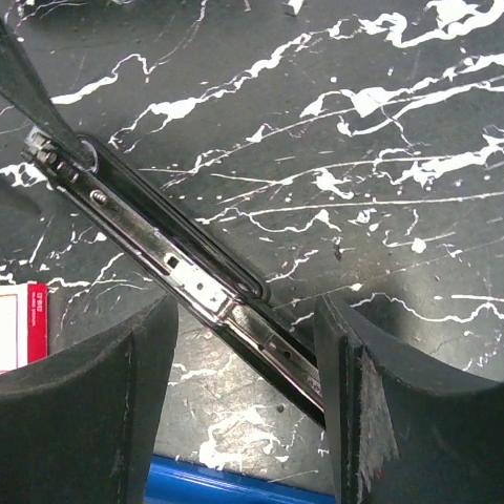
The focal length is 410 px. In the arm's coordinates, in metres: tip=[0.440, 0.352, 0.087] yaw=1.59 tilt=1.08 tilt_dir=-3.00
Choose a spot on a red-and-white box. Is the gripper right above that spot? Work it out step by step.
Red-and-white box: pixel (9, 335)
Going straight down, the gripper lands at: (276, 310)
Gap right in the image ~ -0.146 m
Gap up in the image ~ -0.012 m
Image right, in the arm's axes = (cos(yaw), sin(yaw)) = (cos(1.59), sin(1.59)) = (-0.019, 1.000)
Image up, in the arm's axes = (-sin(yaw), cos(yaw)) = (-1.000, -0.019)
Move = gap right * image right + gap up * image up = -0.146 * (-0.019, 1.000) + (-0.012) * (-1.000, -0.019) = (0.015, -0.146) m
New position = tip + move = (0.440, 0.352) + (0.015, -0.146) = (0.455, 0.206) m
Length of the move = sqrt(0.015**2 + (-0.146)**2) = 0.147 m
Lined up (within 0.02 m)? 0.147 >= 0.02, so no
